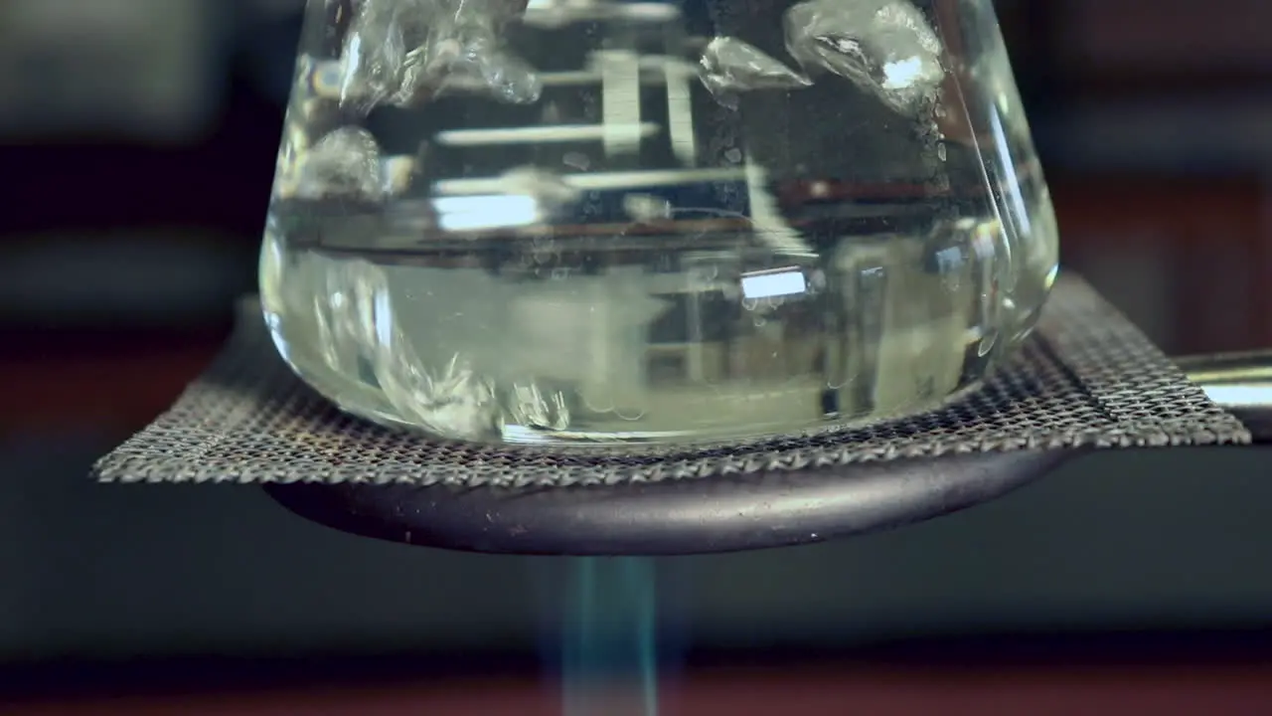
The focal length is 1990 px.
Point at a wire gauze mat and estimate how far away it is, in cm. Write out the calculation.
Location: (1013, 409)
Edge pixels: (95, 471), (1235, 418)
Size in pixels = √((1235 - 95)² + (471 - 418)²) = 1141 px
Real size ≈ 12.5 cm
Depth = focal length · real size / size in pixels = 1990 · 12.5 / 1141 = 21.8 cm
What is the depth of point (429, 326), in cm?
21.5
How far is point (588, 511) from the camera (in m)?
0.199
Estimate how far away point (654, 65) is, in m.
0.217
